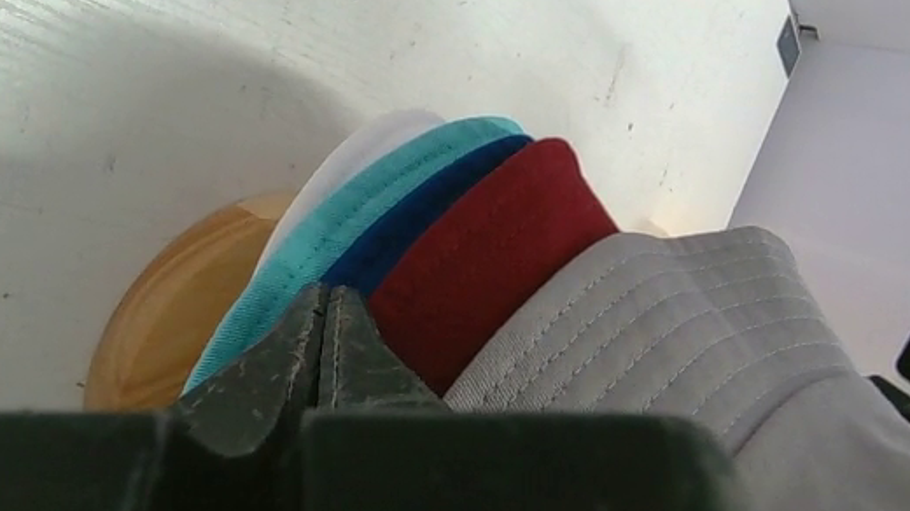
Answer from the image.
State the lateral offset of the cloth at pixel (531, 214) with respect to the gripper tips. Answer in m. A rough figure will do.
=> Right: 0.04 m
